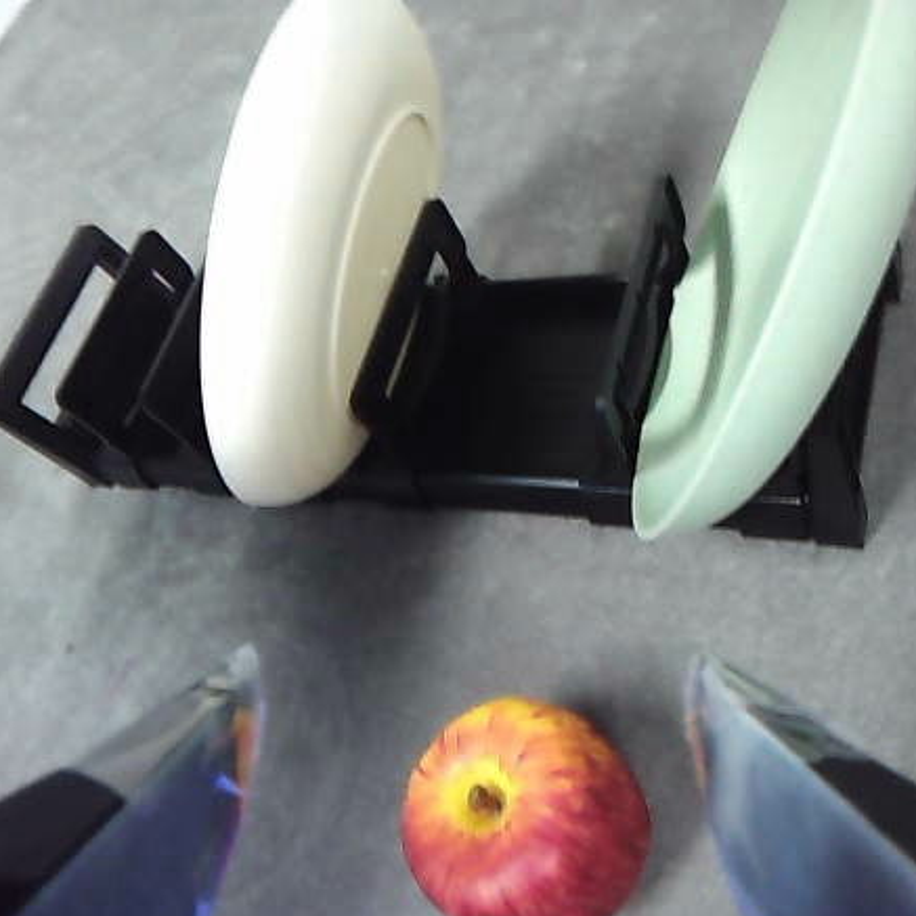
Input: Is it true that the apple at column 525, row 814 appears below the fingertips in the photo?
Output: Yes.
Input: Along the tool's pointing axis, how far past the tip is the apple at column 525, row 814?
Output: I'd say 0.106m.
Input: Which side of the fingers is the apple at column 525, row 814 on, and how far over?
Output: 0.014m to the right, more or less.
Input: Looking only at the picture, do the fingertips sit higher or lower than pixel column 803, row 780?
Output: In the picture, the fingertips appear higher than pixel column 803, row 780.
